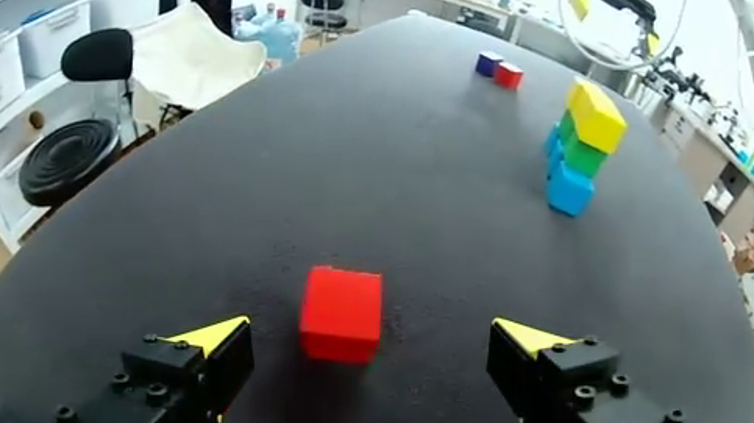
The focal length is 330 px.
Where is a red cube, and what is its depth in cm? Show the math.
Pixel: (342, 305)
Endpoints: (301, 309), (380, 321)
Size in the image = sqrt((380 - 301)^2 + (321 - 309)^2) = 80 px
Actual size ≈ 3.1 cm
Distance from the camera = focal length * actual size / size in the image = 330 * 3.1 / 80 = 12.8 cm
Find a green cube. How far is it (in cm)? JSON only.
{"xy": [581, 156], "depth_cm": 22.6}
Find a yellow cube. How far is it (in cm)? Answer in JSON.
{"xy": [598, 122], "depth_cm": 19.8}
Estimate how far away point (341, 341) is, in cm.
11.9
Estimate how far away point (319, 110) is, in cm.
29.6
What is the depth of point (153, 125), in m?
1.027
